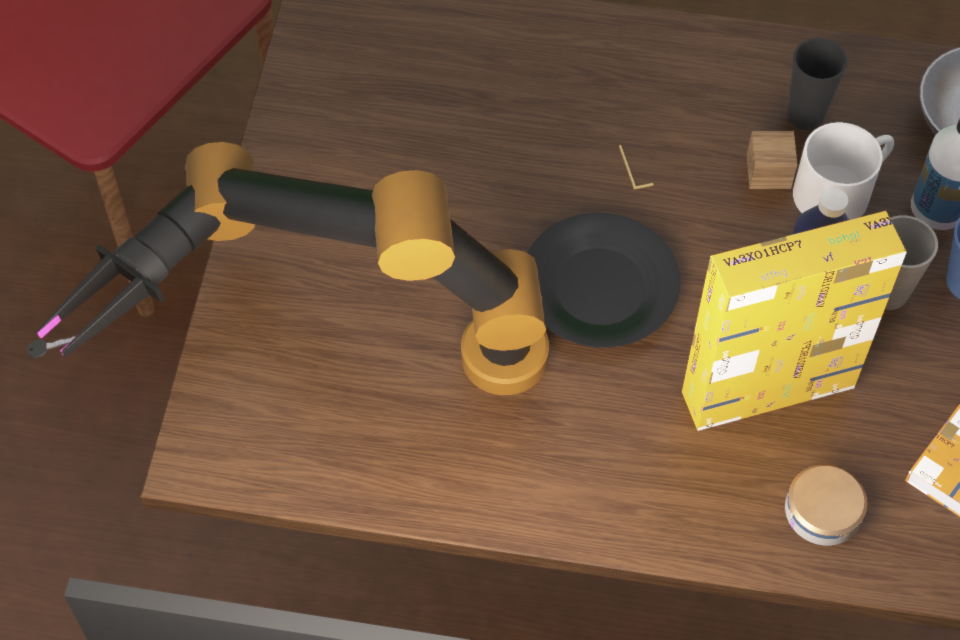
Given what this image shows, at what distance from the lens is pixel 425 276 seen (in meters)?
1.814

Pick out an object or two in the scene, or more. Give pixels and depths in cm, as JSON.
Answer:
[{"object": "plate", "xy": [605, 279], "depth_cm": 211.4}, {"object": "box", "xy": [789, 318], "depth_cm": 184.5}]

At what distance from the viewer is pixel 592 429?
6.619 ft

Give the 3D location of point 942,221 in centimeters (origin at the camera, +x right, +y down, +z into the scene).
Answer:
(55.3, -11.8, 214.0)

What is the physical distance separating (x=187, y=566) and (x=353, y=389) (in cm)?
91.1

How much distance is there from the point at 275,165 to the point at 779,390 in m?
0.677

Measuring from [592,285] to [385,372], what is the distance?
0.267m

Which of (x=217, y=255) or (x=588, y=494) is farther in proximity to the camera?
(x=217, y=255)

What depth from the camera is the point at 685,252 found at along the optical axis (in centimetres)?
213.8

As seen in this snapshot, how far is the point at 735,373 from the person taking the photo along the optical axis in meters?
1.918

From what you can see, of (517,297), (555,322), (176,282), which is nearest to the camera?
(517,297)

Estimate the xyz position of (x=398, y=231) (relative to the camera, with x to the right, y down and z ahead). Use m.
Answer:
(-0.080, -0.087, 1.762)

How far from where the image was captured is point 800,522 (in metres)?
1.926

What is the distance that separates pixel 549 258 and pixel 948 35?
5.159 feet

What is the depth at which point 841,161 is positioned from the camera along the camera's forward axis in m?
2.188

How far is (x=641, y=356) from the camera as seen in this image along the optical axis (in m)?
2.065

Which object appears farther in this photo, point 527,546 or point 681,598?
point 681,598

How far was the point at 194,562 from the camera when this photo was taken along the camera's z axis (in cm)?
284.1
